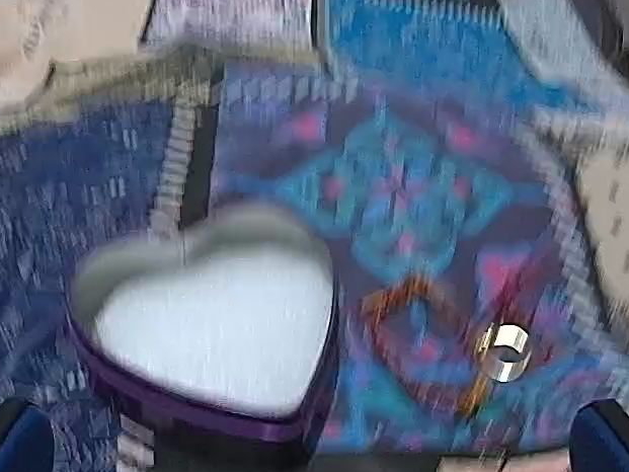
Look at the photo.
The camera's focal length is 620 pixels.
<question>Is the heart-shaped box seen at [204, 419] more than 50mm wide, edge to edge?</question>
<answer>Yes</answer>
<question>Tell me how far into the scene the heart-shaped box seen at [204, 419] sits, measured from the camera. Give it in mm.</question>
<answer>186mm, roughly.</answer>
